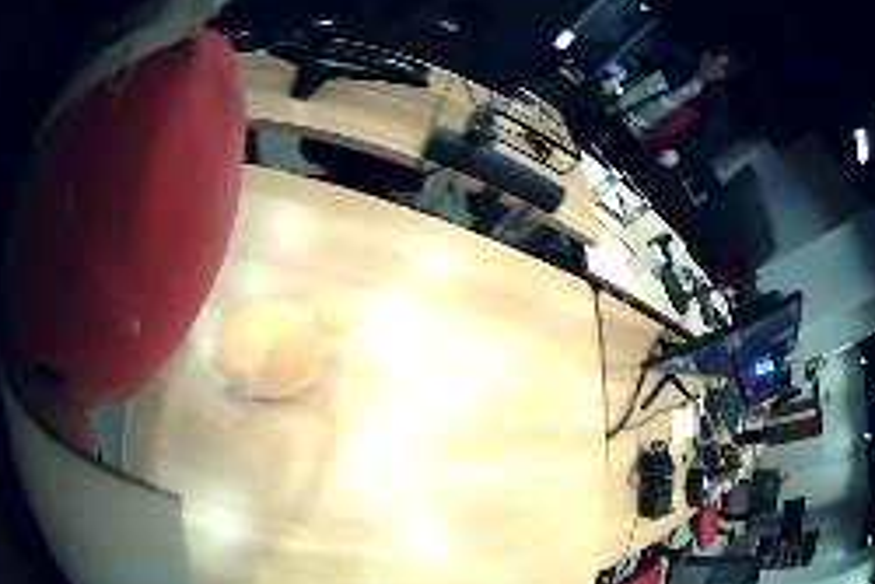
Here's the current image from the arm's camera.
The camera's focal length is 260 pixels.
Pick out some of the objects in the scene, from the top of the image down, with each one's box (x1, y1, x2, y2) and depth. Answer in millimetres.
1. red object: [644, 105, 704, 147]; 1268 mm
2. black electronic device: [658, 262, 690, 315]; 1011 mm
3. orange round object: [217, 297, 326, 399]; 210 mm
4. black electronic device: [637, 441, 676, 518]; 543 mm

